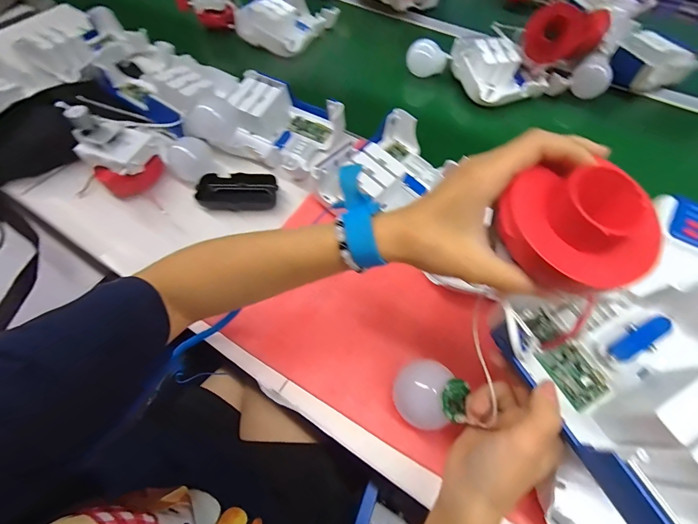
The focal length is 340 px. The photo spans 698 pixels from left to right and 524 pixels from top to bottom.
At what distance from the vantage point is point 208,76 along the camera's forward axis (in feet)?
1.934

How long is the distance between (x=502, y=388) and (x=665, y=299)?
0.443 feet

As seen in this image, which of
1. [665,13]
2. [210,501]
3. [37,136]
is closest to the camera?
[210,501]

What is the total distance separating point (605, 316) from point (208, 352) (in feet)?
1.836

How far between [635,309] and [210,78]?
2.193 ft

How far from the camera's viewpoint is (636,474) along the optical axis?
190 mm

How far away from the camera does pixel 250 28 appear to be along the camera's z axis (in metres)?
0.710

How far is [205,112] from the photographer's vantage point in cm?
47.6

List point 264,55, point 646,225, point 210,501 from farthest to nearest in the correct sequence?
1. point 264,55
2. point 210,501
3. point 646,225

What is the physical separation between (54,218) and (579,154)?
64.9cm

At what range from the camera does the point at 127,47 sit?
0.678 m

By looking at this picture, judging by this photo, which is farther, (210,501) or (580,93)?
(580,93)

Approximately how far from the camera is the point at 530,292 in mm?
203

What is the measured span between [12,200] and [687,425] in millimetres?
781

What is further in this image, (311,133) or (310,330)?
(311,133)

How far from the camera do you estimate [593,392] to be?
0.244 metres

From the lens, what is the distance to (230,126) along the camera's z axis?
0.529 m

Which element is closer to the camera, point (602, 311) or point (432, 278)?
point (602, 311)

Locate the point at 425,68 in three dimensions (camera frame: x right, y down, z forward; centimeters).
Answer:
(14.3, -36.2, 63.8)

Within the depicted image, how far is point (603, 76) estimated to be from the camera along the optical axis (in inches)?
23.78

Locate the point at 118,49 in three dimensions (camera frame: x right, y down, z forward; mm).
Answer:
(-457, -421, 674)

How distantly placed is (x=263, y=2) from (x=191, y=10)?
0.166 m

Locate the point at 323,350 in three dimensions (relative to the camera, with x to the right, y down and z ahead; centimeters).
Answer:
(-2.9, 9.9, 38.3)
